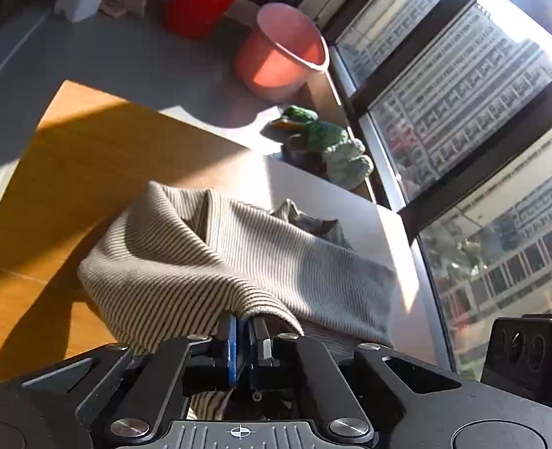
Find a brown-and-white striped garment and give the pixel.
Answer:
[238, 259]

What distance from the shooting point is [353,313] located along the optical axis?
40.7 centimetres

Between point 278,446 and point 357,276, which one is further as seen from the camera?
point 357,276

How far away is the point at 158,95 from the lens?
50.12 inches

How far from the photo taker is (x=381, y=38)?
5.474 ft

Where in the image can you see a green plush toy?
(330, 140)

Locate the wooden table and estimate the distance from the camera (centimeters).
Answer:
(39,200), 29.3 centimeters

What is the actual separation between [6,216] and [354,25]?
209.8 centimetres

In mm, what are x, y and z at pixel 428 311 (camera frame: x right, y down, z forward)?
(481, 266, 1081)

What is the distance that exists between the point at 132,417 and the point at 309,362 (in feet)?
0.147

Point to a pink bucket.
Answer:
[282,50]

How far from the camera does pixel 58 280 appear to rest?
0.270 metres

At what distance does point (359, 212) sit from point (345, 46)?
5.534 feet

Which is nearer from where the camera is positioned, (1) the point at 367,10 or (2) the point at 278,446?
(2) the point at 278,446

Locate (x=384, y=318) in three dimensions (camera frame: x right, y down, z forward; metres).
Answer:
(0.132, 0.111, 0.424)

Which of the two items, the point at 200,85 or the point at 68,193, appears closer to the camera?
the point at 68,193

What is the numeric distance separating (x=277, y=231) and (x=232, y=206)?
0.057 m

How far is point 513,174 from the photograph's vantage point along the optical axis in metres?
0.973

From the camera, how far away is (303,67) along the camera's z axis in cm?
151.3

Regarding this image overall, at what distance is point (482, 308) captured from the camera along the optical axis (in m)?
0.998

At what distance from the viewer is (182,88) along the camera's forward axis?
136.9 centimetres
